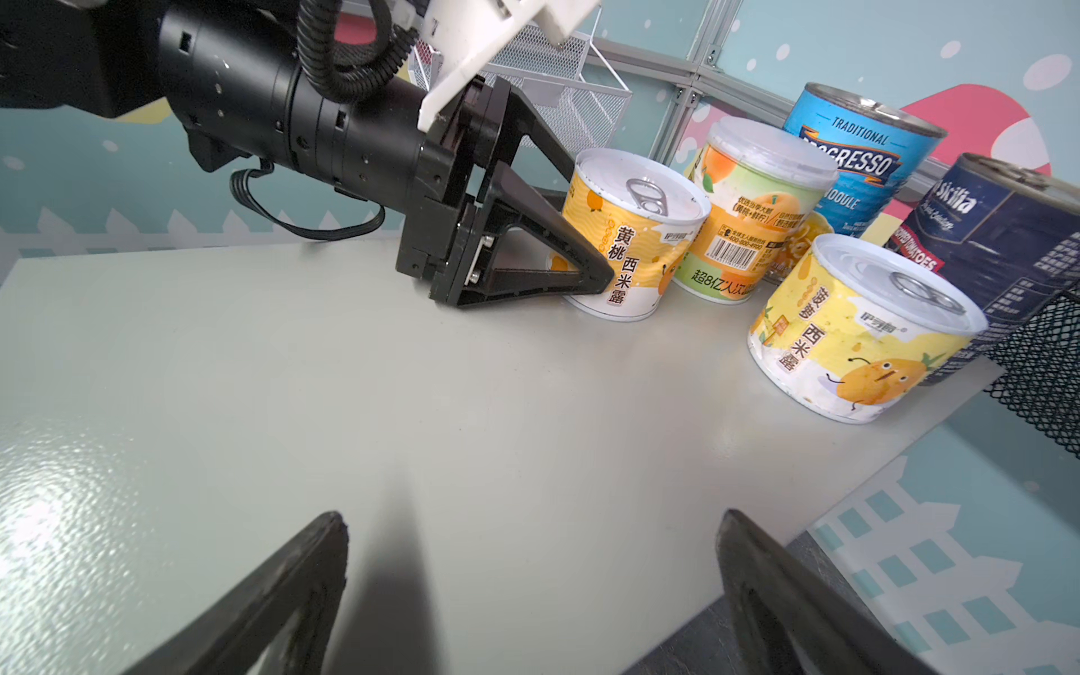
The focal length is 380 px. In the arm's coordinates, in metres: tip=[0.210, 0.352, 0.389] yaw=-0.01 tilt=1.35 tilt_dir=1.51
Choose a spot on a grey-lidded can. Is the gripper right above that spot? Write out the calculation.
Grey-lidded can: at (965, 233)
Where the gripper would land: (503, 583)
Gap right in the image ≈ 0.218 m
Gap up in the image ≈ 0.134 m
Image right, in the arm's axes = (cos(yaw), sin(yaw)) = (cos(-0.01), sin(-0.01)) = (1.000, -0.010)
Image up, in the arm's axes = (-sin(yaw), cos(yaw)) = (0.010, 1.000)
Move = gap right × image right + gap up × image up = 0.218 × (1.000, -0.010) + 0.134 × (0.010, 1.000) = (0.219, 0.132) m
New position = tip + move = (0.210, 0.352) + (0.219, 0.132) = (0.429, 0.484) m
Length of the move = √(0.219² + 0.132²) = 0.256 m
Lined up (within 0.02 m)? 0.256 ≥ 0.02, so no
